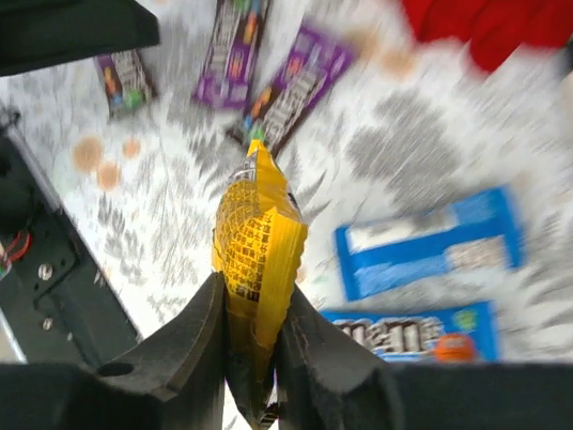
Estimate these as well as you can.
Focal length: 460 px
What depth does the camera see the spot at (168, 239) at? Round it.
45 centimeters
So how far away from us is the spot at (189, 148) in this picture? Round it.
46 centimeters
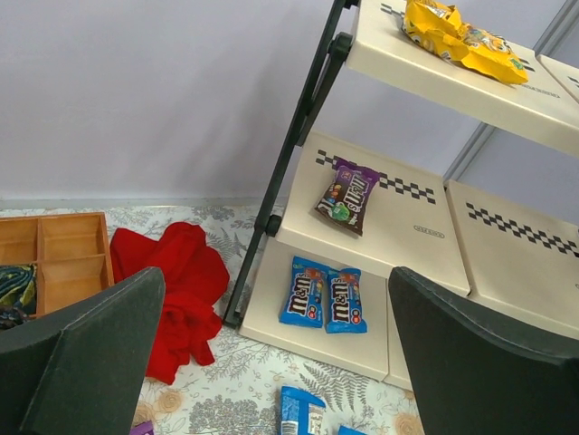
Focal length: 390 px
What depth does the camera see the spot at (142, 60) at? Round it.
56 centimeters
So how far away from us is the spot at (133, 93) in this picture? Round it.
59 centimeters
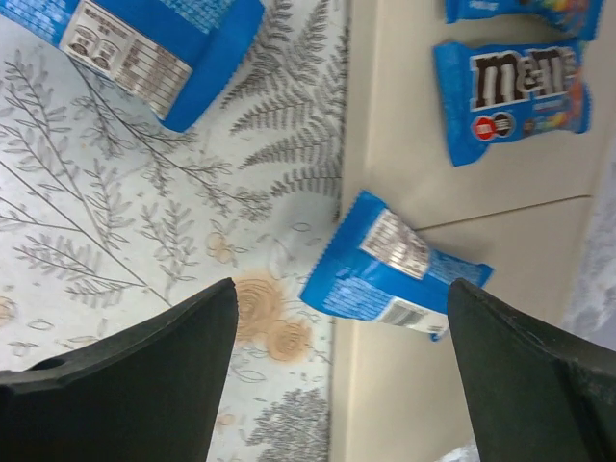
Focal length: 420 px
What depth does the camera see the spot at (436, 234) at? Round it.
26 centimeters
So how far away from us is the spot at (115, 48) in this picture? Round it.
15 centimeters
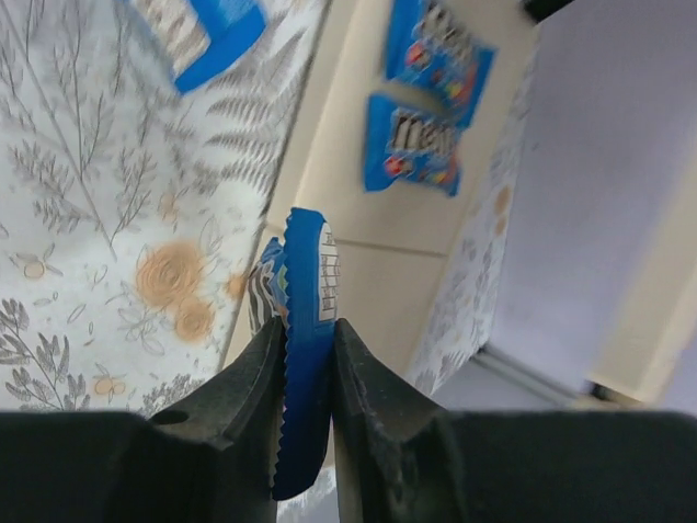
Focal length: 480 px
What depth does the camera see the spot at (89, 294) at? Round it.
25 centimeters
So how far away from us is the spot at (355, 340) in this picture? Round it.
12 centimeters
